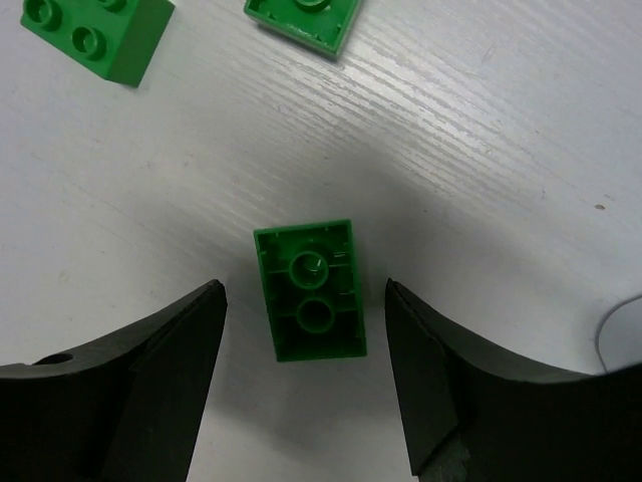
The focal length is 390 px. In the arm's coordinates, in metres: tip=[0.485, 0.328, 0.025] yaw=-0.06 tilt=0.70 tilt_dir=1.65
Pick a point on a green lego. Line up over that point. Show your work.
Green lego: at (306, 261)
Spot straight below the gripper: (304, 290)
Offset right in the picture ≈ 0.002 m
Offset up in the picture ≈ 0.014 m
Picture right, in the arm's axes = (cos(yaw), sin(yaw)) = (cos(-0.06), sin(-0.06)) = (0.998, -0.060)
Picture up, in the arm's axes = (-sin(yaw), cos(yaw)) = (0.060, 0.998)
Move = offset right * picture right + offset up * picture up = 0.002 * (0.998, -0.060) + 0.014 * (0.060, 0.998) = (0.003, 0.014) m
Goal = tip + move = (0.485, 0.328) + (0.003, 0.014) = (0.488, 0.342) m
Distance to move = sqrt(0.003^2 + 0.014^2) = 0.014 m
Lined up already (within 0.02 m)? 0.014 < 0.02, so yes
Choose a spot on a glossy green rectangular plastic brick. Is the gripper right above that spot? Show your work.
Glossy green rectangular plastic brick: at (319, 24)
Spot straight below the gripper: (304, 290)
Offset right in the picture ≈ 0.006 m
Offset up in the picture ≈ 0.090 m
Picture right, in the arm's axes = (cos(yaw), sin(yaw)) = (cos(-0.06), sin(-0.06)) = (0.998, -0.060)
Picture up, in the arm's axes = (-sin(yaw), cos(yaw)) = (0.060, 0.998)
Move = offset right * picture right + offset up * picture up = 0.006 * (0.998, -0.060) + 0.090 * (0.060, 0.998) = (0.011, 0.089) m
Goal = tip + move = (0.485, 0.328) + (0.011, 0.089) = (0.496, 0.417) m
Distance to move = sqrt(0.011^2 + 0.089^2) = 0.090 m
Lined up (within 0.02 m)? 0.090 >= 0.02, so no
